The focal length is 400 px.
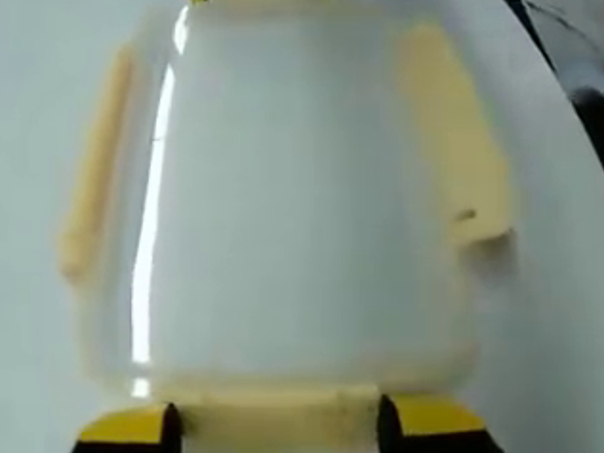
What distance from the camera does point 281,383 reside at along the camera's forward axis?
127 millimetres

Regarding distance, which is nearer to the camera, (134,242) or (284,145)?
(134,242)

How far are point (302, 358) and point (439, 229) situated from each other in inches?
2.83

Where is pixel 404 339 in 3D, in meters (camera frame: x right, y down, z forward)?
(0.036, 0.039, 0.134)

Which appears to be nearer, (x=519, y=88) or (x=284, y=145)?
(x=284, y=145)

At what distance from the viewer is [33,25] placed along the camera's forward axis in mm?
213

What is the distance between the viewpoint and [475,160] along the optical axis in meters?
0.162

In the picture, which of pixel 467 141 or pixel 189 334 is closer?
pixel 189 334

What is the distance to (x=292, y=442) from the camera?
0.384ft

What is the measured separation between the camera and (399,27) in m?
0.206

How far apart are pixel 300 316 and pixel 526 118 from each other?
0.500ft

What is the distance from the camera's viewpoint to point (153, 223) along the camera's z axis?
150 millimetres

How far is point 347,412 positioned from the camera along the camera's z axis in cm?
12.0

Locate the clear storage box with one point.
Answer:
(284, 189)

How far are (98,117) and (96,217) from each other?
0.051m

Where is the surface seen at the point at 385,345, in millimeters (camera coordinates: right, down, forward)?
(29, 41, 133)

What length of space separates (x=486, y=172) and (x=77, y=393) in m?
0.184

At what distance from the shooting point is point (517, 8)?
51.5 cm
